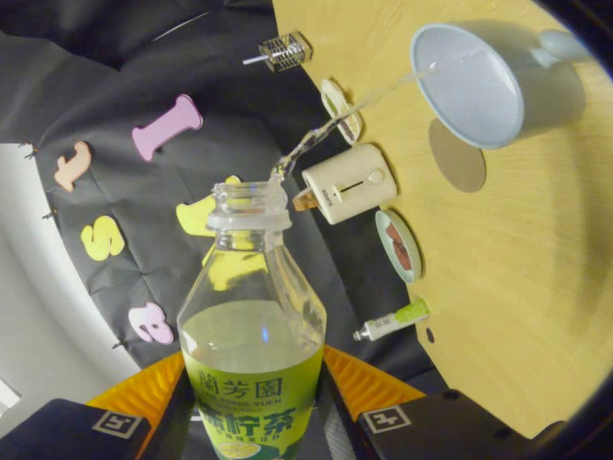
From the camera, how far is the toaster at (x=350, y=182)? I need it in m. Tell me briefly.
The toaster at (x=350, y=182) sits about 0.540 meters away.
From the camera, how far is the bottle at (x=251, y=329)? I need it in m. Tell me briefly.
The bottle at (x=251, y=329) sits about 0.089 meters away.
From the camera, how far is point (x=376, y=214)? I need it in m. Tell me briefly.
Point (x=376, y=214) sits about 0.731 meters away.
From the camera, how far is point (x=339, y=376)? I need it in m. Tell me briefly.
Point (x=339, y=376) sits about 0.103 meters away.
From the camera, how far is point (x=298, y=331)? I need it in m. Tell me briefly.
Point (x=298, y=331) sits about 0.096 meters away.
